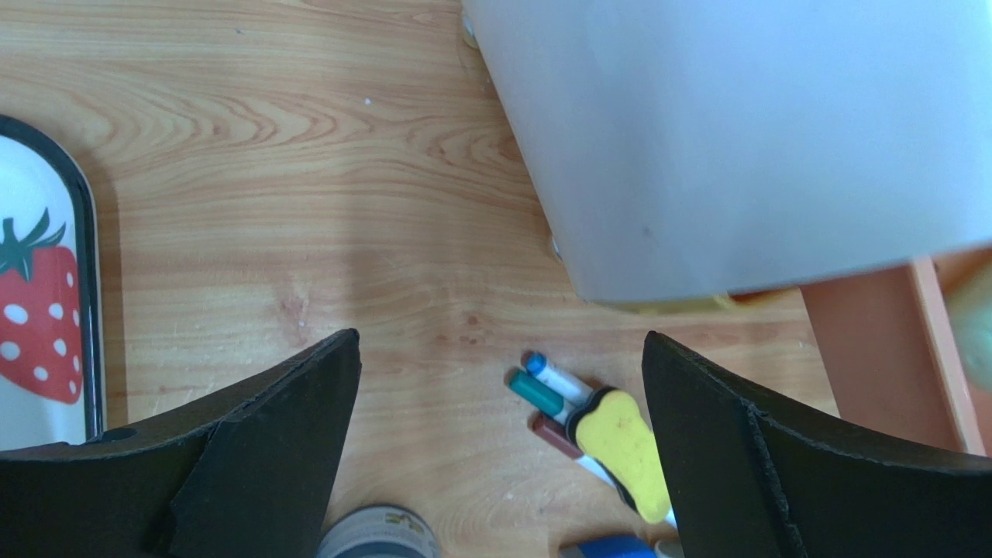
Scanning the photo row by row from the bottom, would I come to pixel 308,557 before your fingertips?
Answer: yes
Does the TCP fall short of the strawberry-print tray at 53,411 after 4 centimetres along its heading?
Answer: no
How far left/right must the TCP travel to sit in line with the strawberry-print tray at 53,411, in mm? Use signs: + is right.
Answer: -204
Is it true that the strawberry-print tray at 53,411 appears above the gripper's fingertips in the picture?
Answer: no
